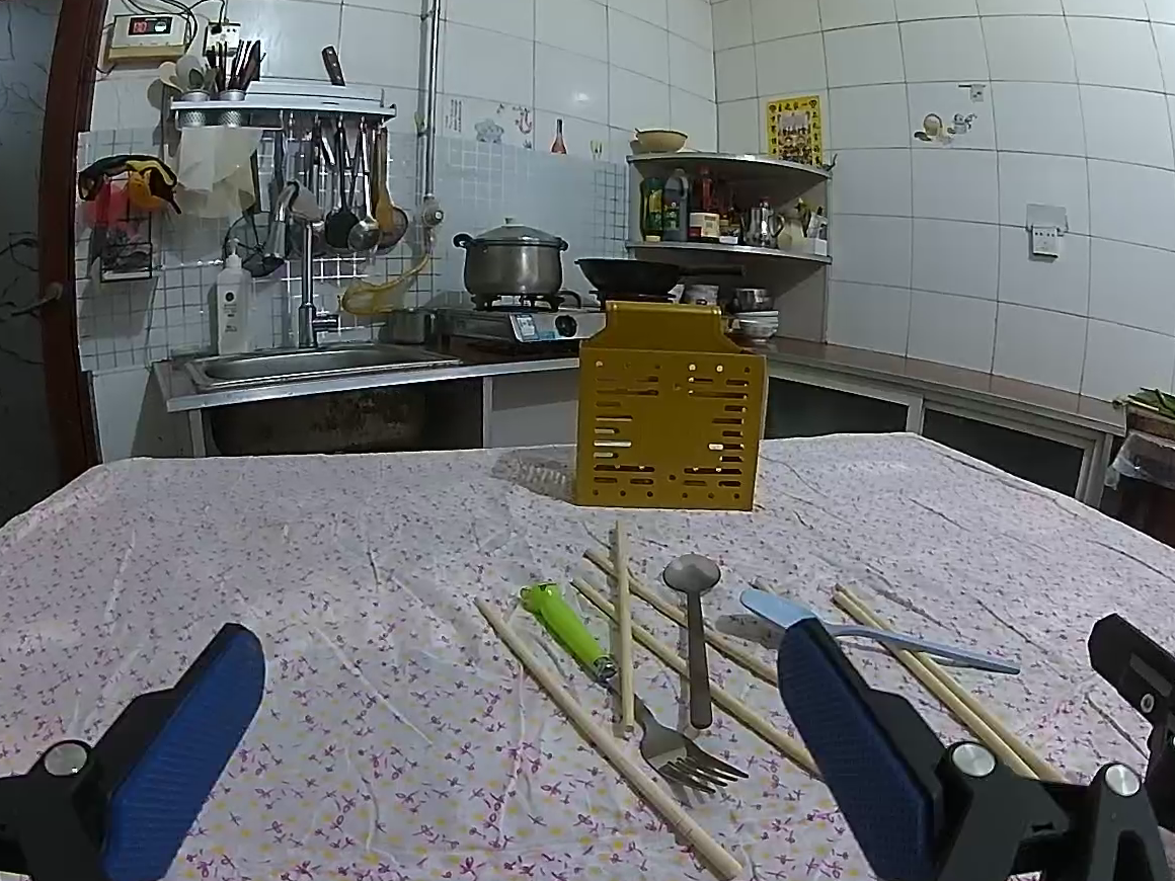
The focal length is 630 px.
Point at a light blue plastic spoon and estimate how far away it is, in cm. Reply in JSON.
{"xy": [873, 630], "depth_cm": 29.0}
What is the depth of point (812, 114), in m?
1.915
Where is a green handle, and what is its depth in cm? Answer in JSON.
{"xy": [569, 630], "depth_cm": 31.6}
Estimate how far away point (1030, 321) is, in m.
1.425
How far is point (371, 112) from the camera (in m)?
1.417
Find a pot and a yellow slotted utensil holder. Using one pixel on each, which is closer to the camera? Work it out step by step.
Pot: at (514, 265), depth ≈ 145.2 cm
Yellow slotted utensil holder: at (668, 407), depth ≈ 48.9 cm
Comparison: 48.9 < 145.2
Answer: yellow slotted utensil holder
